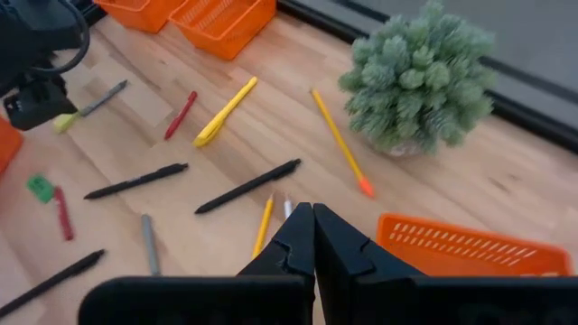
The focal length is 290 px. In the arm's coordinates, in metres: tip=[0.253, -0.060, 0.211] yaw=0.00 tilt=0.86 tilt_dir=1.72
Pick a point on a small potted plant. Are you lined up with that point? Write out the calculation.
Small potted plant: pixel (418, 80)
Going straight down, the gripper lands at: (332, 283)
Offset right in the image ≈ 0.086 m
Offset up in the image ≈ 0.145 m
Image right, in the arm's axes = (cos(yaw), sin(yaw)) = (cos(0.00), sin(0.00)) = (1.000, 0.000)
Image up, in the arm's axes = (-sin(yaw), cos(yaw)) = (0.000, 1.000)
Move = offset right · image right + offset up · image up = 0.086 · (1.000, 0.000) + 0.145 · (0.000, 1.000) = (0.086, 0.145) m
Target = tip + move = (0.253, -0.060) + (0.086, 0.145) = (0.339, 0.085) m
Distance to move = √(0.086² + 0.145²) = 0.169 m
Lined up (within 0.02 m)? 0.169 ≥ 0.02, so no
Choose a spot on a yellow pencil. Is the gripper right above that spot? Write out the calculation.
Yellow pencil: pixel (366, 186)
Going straight down, the gripper lands at: (332, 283)
Offset right in the image ≈ 0.045 m
Offset up in the image ≈ 0.103 m
Image right, in the arm's axes = (cos(yaw), sin(yaw)) = (cos(0.00), sin(0.00)) = (1.000, 0.000)
Image up, in the arm's axes = (-sin(yaw), cos(yaw)) = (0.000, 1.000)
Move = offset right · image right + offset up · image up = 0.045 · (1.000, 0.000) + 0.103 · (0.000, 1.000) = (0.045, 0.103) m
Target = tip + move = (0.253, -0.060) + (0.045, 0.103) = (0.298, 0.043) m
Distance to move = √(0.045² + 0.103²) = 0.112 m
Lined up (within 0.02 m)? 0.112 ≥ 0.02, so no
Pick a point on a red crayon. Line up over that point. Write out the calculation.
Red crayon: pixel (179, 117)
Going straight down, the gripper lands at: (332, 283)
Offset right in the image ≈ -0.206 m
Offset up in the image ≈ 0.225 m
Image right, in the arm's axes = (cos(yaw), sin(yaw)) = (cos(0.00), sin(0.00)) = (1.000, 0.000)
Image up, in the arm's axes = (-sin(yaw), cos(yaw)) = (0.000, 1.000)
Move = offset right · image right + offset up · image up = -0.206 · (1.000, 0.000) + 0.225 · (0.000, 1.000) = (-0.206, 0.225) m
Target = tip + move = (0.253, -0.060) + (-0.206, 0.225) = (0.047, 0.165) m
Distance to move = √((-0.206)² + 0.225²) = 0.305 m
Lined up before moving (within 0.02 m)? 0.305 ≥ 0.02, so no
